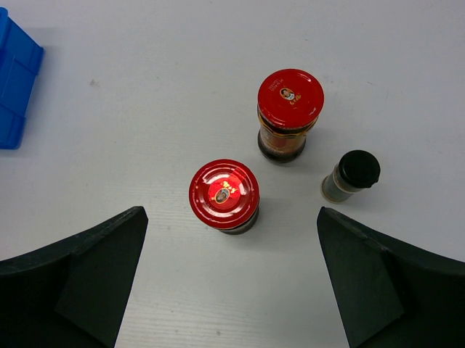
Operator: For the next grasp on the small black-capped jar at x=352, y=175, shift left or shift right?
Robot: Looks like right.
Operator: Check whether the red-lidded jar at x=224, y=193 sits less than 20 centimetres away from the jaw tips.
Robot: Yes
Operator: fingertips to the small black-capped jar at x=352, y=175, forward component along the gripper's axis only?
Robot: 10.6 centimetres or so.
